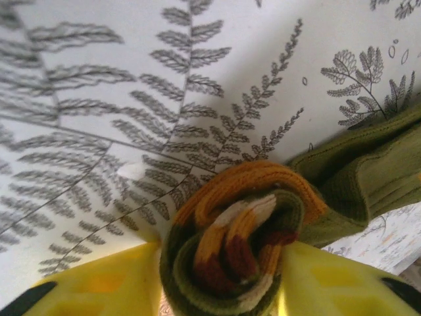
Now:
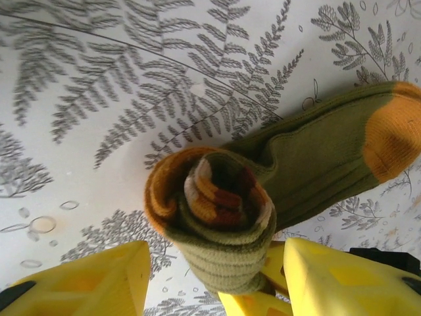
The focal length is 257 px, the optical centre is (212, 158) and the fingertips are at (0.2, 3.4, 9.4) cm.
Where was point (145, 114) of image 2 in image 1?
[31, 214]
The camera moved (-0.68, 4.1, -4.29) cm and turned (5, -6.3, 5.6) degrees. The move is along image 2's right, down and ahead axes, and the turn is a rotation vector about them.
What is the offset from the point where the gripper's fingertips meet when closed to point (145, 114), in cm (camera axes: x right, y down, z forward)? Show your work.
In image 1: (31, 214)
Lens distortion: small
Corrected for the turn = (31, 214) rotated by (-5, 6.3, -5.6) degrees = (73, 249)
Disparity in y = 249 - 114 = 135 px
Pixels from centre = 249 - 158 = 91 px
Depth = (focal length × move down - pixels from centre × move ahead) / disparity = (257 × 4.1 - 91 × (-4.29)) / 135 = (1053.7 - (-390.39)) / 135 = 1444.09 / 135 = 10.7 cm
Right of the camera = (x - centre x) × depth / focal length = (145 - 212) × 10.7 / 257 = -2.8 cm
Down from the camera = (y - centre y) × depth / focal length = (114 - 158) × 10.7 / 257 = -1.8 cm
Offset = (right, down, depth) - fingertips = (-2.8, -1.8, 10.7) - (0.2, 3.4, 9.4) = (-3.0, -5.2, 1.3) cm
Between the fingers? no
